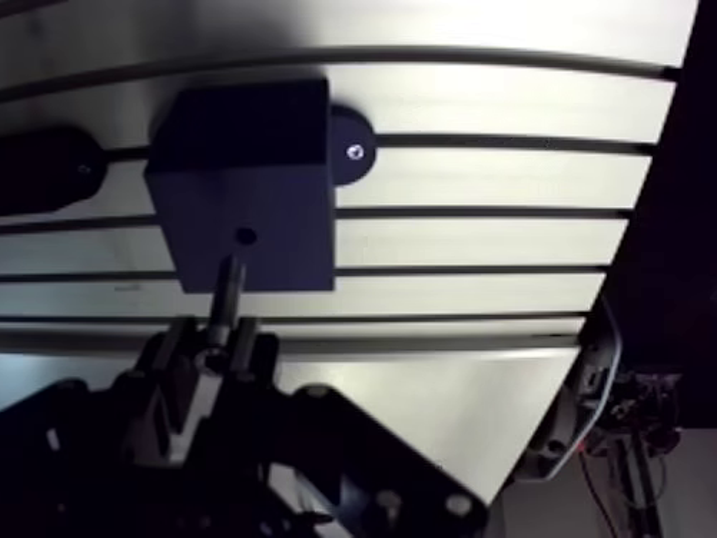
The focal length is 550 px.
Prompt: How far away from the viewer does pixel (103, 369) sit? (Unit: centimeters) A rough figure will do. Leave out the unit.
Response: 42

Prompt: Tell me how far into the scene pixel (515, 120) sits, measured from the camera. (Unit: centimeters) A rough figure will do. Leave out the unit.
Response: 27

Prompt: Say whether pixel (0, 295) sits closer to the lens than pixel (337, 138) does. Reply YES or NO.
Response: NO.

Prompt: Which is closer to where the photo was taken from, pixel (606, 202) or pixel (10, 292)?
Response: pixel (606, 202)

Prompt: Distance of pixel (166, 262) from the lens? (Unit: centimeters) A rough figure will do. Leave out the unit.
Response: 35

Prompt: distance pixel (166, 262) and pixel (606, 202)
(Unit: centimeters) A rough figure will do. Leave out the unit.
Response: 28

